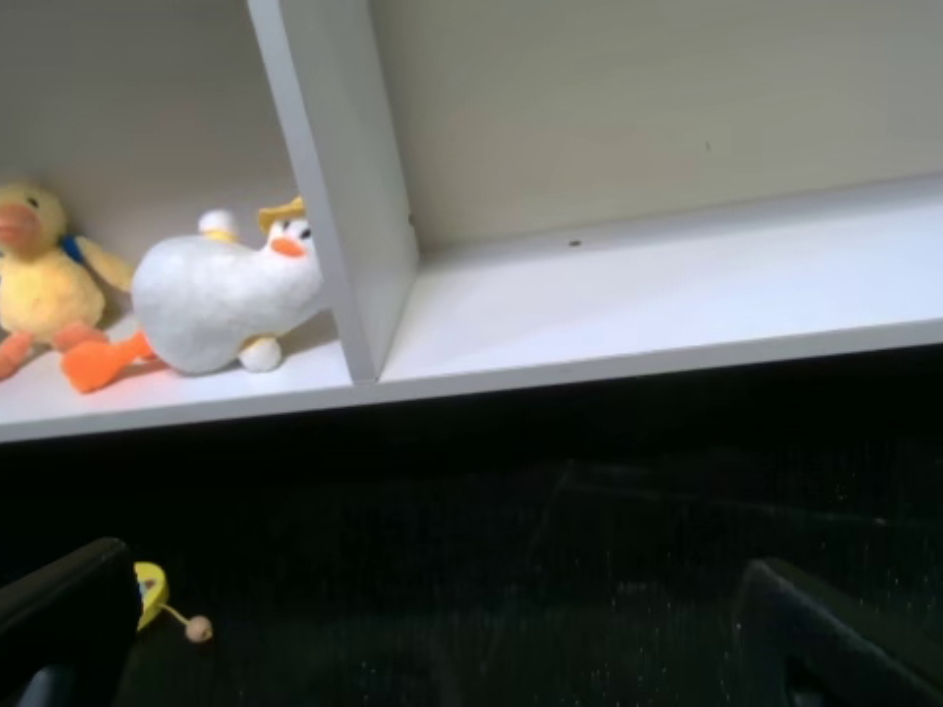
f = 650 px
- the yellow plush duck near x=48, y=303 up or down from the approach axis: down
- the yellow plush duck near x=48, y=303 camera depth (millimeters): 423
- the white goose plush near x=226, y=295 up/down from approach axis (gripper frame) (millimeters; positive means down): 56
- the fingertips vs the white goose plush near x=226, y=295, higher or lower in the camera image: lower
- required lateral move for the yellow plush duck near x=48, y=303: left
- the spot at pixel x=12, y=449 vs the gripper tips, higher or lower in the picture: higher
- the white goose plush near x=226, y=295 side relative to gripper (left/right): left
